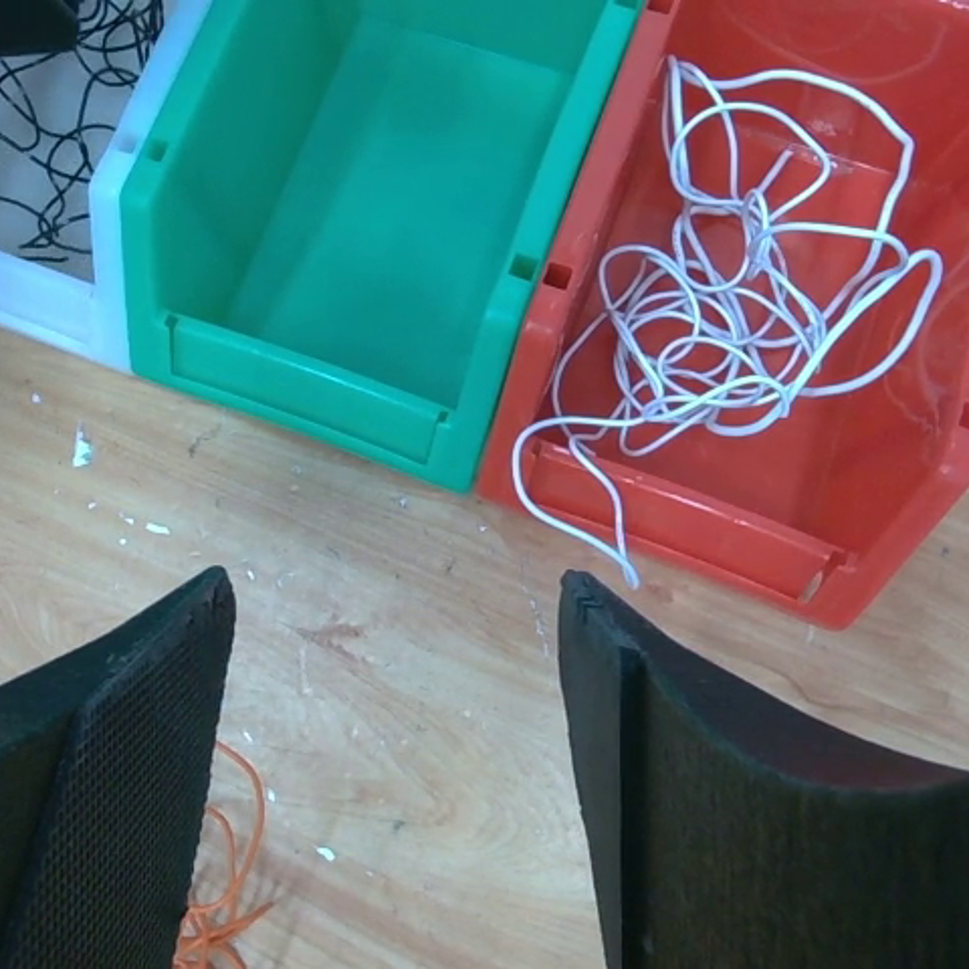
Operator: Which way must you shift to be aligned with the green rectangular bin near column 354, row 172: left or right? Answer in a sentence.
Robot: It's left for the green rectangular bin near column 354, row 172.
Operator: Looking at this photo, what's the depth of the red rectangular bin near column 770, row 533? No need to be exact. Tell me briefly.
Robot: Looks like 0.25 m.
Operator: How far sideways must you move the gripper to be aligned with the red rectangular bin near column 770, row 533? No need to be exact. Tell me briefly.
Robot: Just about 0.10 m right.
Operator: how far forward along the tool axis is the green rectangular bin near column 354, row 172 relative to the finger tips
No need to be exact. Tell me briefly.
Robot: Around 0.22 m forward.
